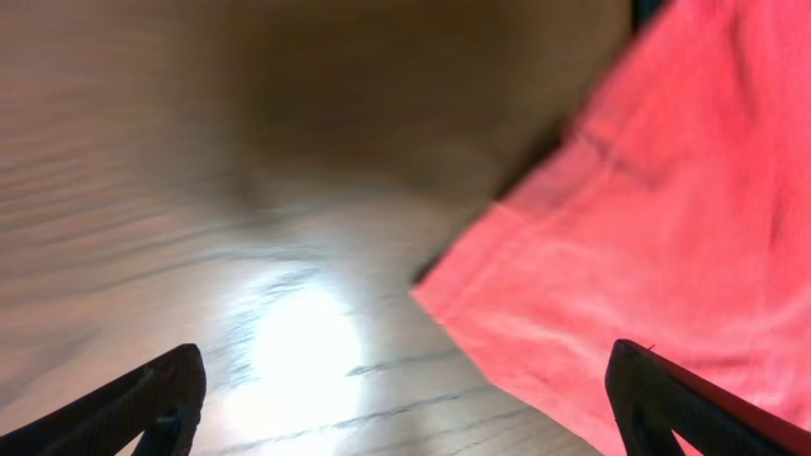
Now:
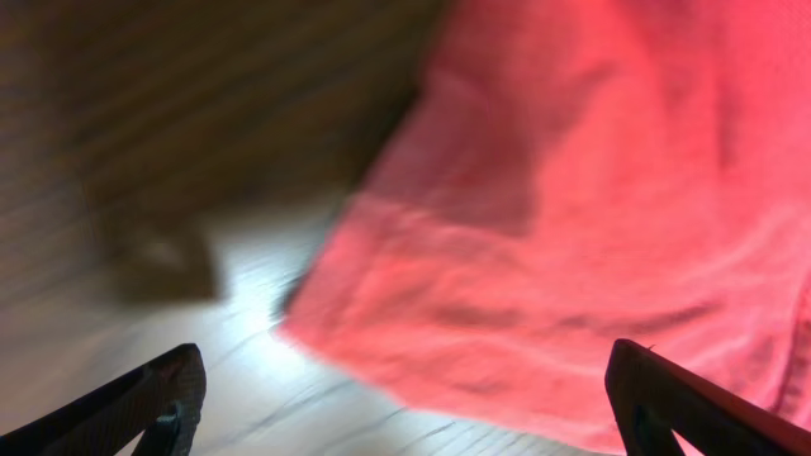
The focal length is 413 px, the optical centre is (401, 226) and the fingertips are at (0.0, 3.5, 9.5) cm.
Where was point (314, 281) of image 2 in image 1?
[448, 260]
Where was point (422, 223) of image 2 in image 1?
[538, 236]
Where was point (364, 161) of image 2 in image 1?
[508, 182]
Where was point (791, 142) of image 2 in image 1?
out of view
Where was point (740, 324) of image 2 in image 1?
[776, 382]
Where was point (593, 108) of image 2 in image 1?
[683, 179]
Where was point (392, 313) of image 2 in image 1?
[498, 299]
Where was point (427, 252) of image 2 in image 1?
[537, 258]
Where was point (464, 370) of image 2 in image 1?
[540, 361]
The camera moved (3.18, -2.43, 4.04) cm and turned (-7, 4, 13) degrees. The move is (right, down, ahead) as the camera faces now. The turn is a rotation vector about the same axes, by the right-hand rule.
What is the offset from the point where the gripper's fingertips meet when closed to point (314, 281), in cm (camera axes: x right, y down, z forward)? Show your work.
Match in image 1: (448, 260)
Lens distortion: small
With the camera's turn undone = (448, 260) rotated by (7, -4, -13) degrees = (420, 202)
Parallax in x = 420 − 314 = 106 px
Pixels from centre = 420 − 401 = 19 px
Depth = (focal length × move right − pixels from centre × move ahead) ÷ parallax = (413 × 3.18 − 19 × 4.04) ÷ 106 = (1313.34 − 76.76) ÷ 106 = 1236.58 ÷ 106 = 11.7 cm
Right of the camera = (x − centre x) × depth ÷ focal length = (314 − 401) × 11.7 ÷ 413 = -2.5 cm
Down from the camera = (y − centre y) × depth ÷ focal length = (281 − 226) × 11.7 ÷ 413 = 1.6 cm
From the fingertips = (right, down, depth) − fingertips = (-2.5, 1.6, 11.7) − (0.0, 3.5, 9.5) = (-2.5, -1.9, 2.2) cm
Between the fingers? no
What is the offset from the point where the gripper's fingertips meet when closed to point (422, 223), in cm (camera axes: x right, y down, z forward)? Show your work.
Match in image 1: (538, 236)
Lens distortion: small
With the camera's turn undone = (538, 236) rotated by (7, -4, -13) degrees = (501, 159)
Parallax in x = 501 − 422 = 79 px
Pixels from centre = 501 − 401 = 100 px
Depth = (focal length × move right − pixels from centre × move ahead) ÷ parallax = (413 × 3.18 − 100 × 4.04) ÷ 79 = (1313.34 − 404) ÷ 79 = 909.34 ÷ 79 = 11.5 cm
Right of the camera = (x − centre x) × depth ÷ focal length = (422 − 401) × 11.5 ÷ 413 = 0.6 cm
Down from the camera = (y − centre y) × depth ÷ focal length = (223 − 226) × 11.5 ÷ 413 = -0.1 cm
From the fingertips = (right, down, depth) − fingertips = (0.6, -0.1, 11.5) − (0.0, 3.5, 9.5) = (0.6, -3.6, 2.0) cm
Between the fingers? no
